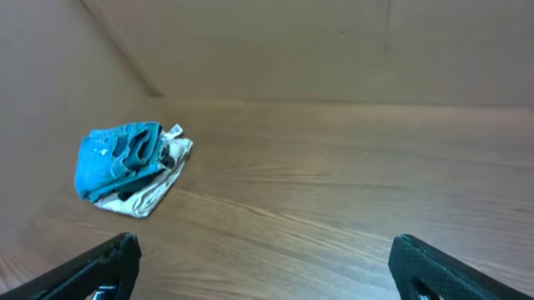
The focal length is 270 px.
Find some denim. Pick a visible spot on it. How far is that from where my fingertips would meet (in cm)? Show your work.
Where the fingertips would meet: pixel (263, 248), depth ≈ 9.5 cm
Denim: pixel (119, 149), depth ≈ 74.0 cm
Ahead = object depth - fingertip depth = 74.0 - 9.5 = 64.5 cm
Right of the fingertips ≈ -39.8 cm
Down from the fingertips ≈ -3.3 cm
Total distance = √(ahead² + right² + down²) = √(64.5² + (-39.8)² + (-3.3)²) = 75.9 cm
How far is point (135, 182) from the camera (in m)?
0.695
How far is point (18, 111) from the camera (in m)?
0.786
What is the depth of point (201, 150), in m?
0.815
